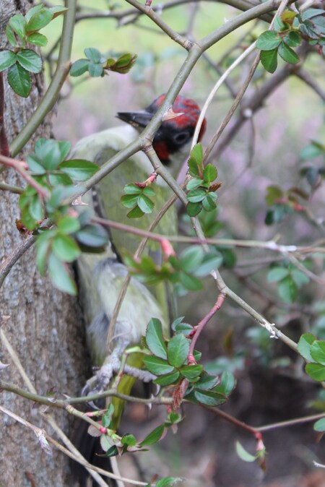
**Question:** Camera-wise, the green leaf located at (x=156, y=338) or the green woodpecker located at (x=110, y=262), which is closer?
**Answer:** green leaf

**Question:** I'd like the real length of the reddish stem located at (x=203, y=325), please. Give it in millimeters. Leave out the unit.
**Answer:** 41

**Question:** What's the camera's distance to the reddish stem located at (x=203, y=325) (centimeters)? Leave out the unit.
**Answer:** 49.2

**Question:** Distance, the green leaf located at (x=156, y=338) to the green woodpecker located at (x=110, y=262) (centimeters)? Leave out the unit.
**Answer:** 25.6

